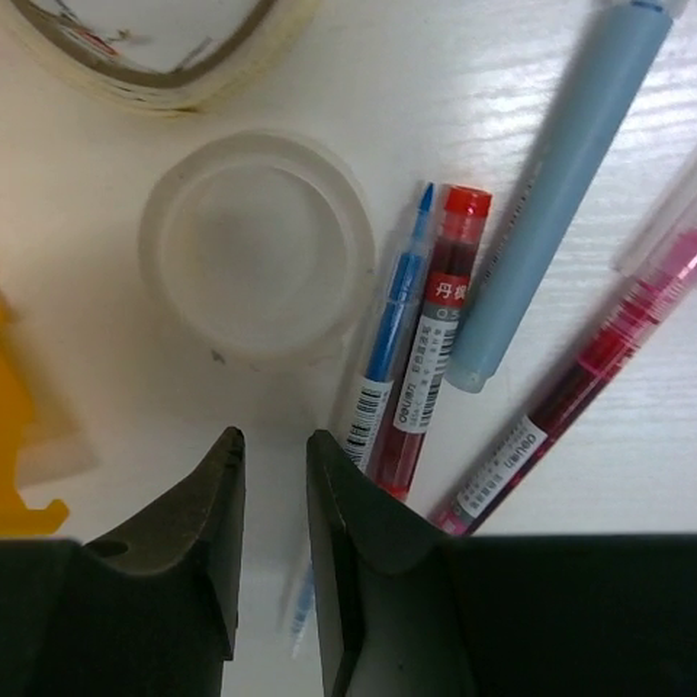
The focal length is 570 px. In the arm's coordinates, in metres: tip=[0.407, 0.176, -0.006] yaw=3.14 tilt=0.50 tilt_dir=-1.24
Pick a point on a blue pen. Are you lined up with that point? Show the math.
Blue pen: at (632, 29)
Where the gripper would land: (280, 428)
Gap right in the picture ~ 0.068 m
Gap up in the picture ~ 0.093 m
Picture right, in the arm's axes = (cos(yaw), sin(yaw)) = (cos(3.14), sin(3.14)) = (-1.000, 0.002)
Picture up, in the arm's axes = (-sin(yaw), cos(yaw)) = (-0.002, -1.000)
Move = gap right * picture right + gap up * picture up = 0.068 * (-1.000, 0.002) + 0.093 * (-0.002, -1.000) = (-0.068, -0.093) m
Target = tip + move = (0.407, 0.176) + (-0.068, -0.093) = (0.339, 0.083) m
Distance to move = sqrt((-0.068)**2 + (-0.093)**2) = 0.115 m
Lined up (within 0.02 m)? 0.115 >= 0.02, so no
